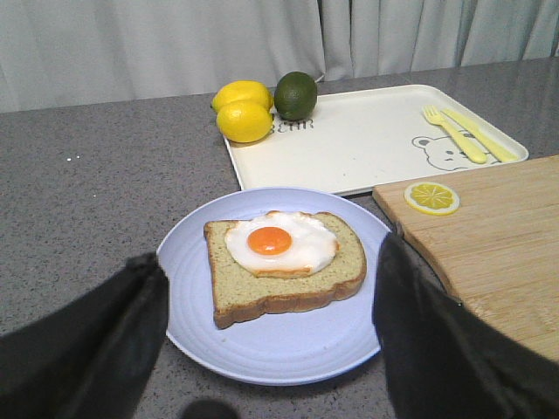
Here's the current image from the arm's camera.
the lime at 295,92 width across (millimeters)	63
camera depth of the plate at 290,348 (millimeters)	336
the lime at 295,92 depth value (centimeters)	62.7
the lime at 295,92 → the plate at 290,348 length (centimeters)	39.5
